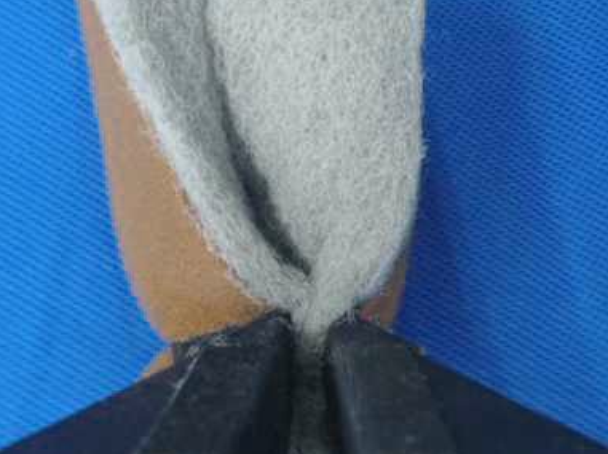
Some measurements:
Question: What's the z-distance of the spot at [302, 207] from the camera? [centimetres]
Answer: 16.0 centimetres.

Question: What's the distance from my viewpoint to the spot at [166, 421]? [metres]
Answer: Approximately 0.098 metres.

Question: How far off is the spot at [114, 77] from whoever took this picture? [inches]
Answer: Estimated at 6.2 inches.

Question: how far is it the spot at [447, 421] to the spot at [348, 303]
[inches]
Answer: About 2.2 inches, straight-line.

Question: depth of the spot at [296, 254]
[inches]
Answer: Around 6.3 inches.

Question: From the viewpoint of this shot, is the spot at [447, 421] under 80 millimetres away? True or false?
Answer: False.

